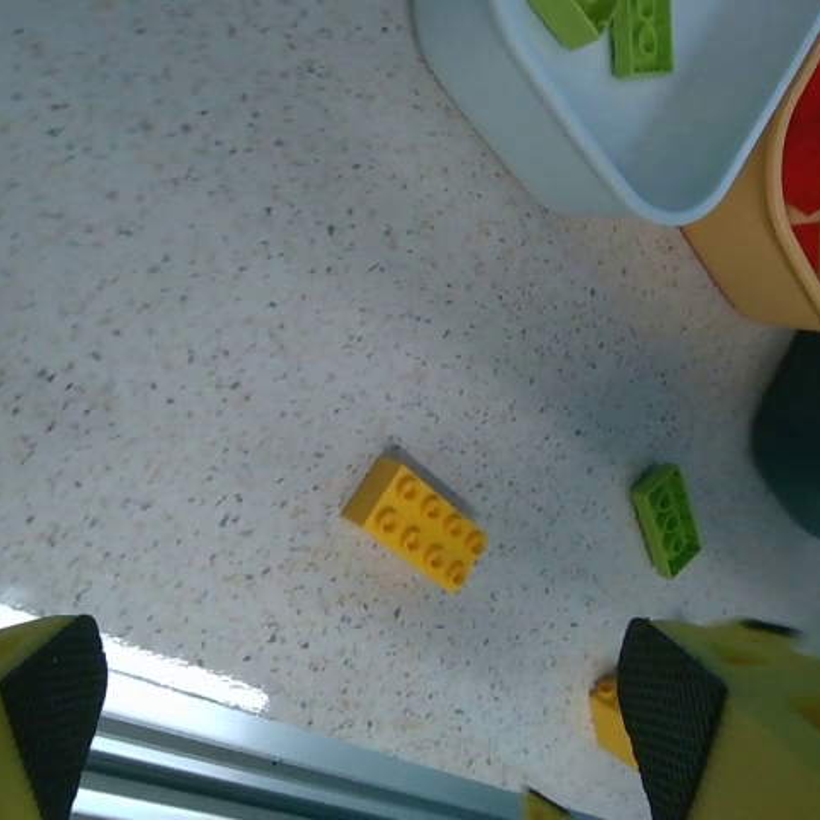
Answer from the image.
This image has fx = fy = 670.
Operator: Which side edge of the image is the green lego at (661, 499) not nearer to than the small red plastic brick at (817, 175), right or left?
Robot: right
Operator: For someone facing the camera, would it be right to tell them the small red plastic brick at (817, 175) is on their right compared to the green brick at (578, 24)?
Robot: no
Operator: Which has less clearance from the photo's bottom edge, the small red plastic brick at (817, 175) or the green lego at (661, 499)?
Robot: the green lego
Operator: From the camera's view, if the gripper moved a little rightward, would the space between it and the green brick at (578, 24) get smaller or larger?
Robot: smaller
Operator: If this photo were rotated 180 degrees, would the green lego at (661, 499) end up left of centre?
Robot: yes
